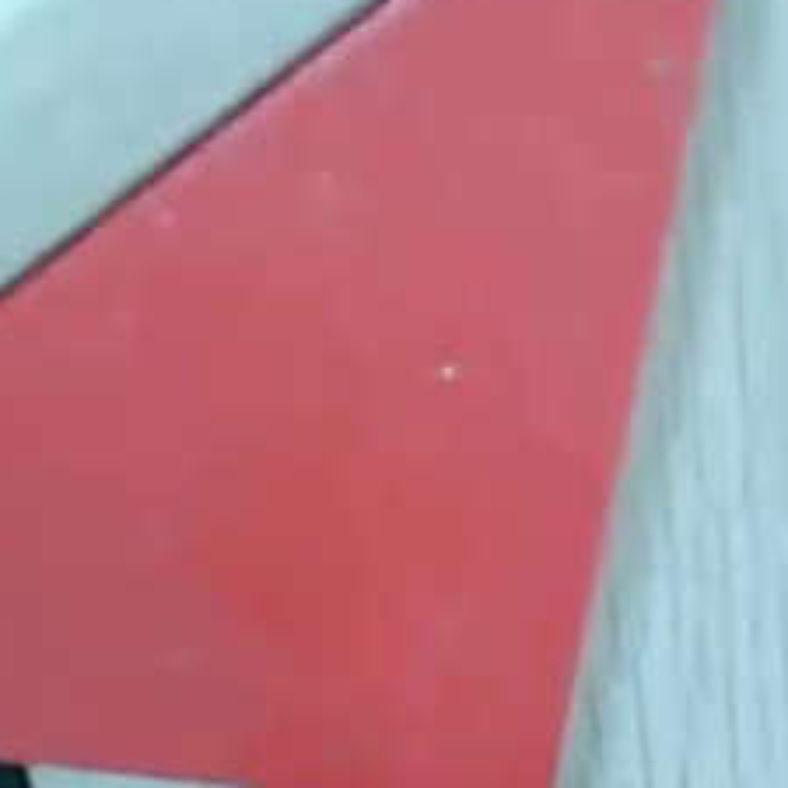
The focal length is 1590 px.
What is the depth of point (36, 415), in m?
0.10
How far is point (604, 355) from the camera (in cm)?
10.4
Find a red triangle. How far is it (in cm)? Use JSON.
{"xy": [288, 478], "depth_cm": 10.6}
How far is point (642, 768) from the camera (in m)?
0.12
